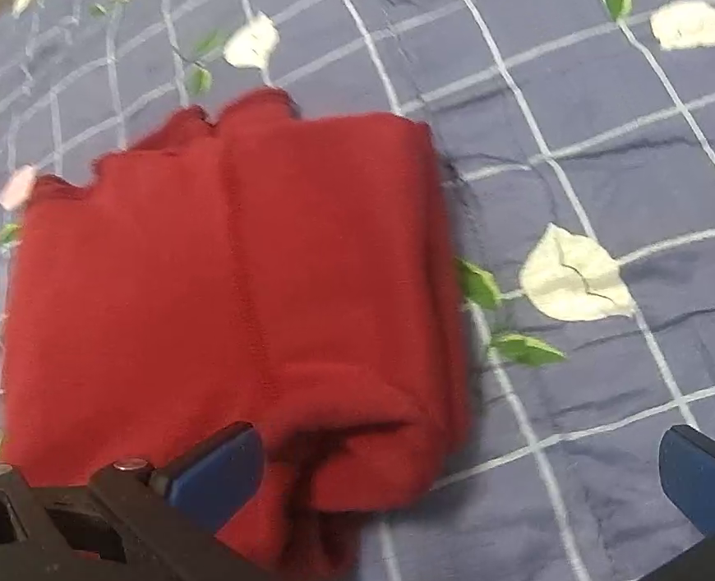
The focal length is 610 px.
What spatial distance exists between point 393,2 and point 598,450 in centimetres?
30.4

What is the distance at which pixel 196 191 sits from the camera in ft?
1.061

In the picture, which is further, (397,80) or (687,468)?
(397,80)

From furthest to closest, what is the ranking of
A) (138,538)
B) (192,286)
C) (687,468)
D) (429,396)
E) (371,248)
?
(192,286) → (371,248) → (429,396) → (687,468) → (138,538)

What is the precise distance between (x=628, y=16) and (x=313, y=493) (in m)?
0.288

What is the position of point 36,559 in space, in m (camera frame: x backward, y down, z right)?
(-0.063, 0.032, -0.040)

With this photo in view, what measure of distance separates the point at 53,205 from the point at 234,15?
0.656ft

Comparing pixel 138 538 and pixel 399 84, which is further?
pixel 399 84

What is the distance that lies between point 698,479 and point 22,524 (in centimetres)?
11.6

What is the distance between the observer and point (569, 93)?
0.942 ft

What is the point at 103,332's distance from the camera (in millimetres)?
302

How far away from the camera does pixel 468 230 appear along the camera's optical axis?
283 millimetres

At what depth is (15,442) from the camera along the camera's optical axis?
29.0 cm

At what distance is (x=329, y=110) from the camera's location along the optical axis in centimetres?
35.6

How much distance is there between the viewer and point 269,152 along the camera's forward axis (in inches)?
12.07

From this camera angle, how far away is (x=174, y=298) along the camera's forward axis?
298mm

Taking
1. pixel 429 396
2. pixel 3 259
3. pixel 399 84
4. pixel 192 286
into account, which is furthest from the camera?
pixel 3 259

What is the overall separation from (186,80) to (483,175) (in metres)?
0.265

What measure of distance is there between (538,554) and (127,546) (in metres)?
0.186

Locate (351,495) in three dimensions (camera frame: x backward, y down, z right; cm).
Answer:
(-23.1, 7.9, -0.4)

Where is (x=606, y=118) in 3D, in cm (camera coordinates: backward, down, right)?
(-27.3, -8.4, 11.8)

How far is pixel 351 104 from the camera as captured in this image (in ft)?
1.151

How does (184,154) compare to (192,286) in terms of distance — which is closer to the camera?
(192,286)
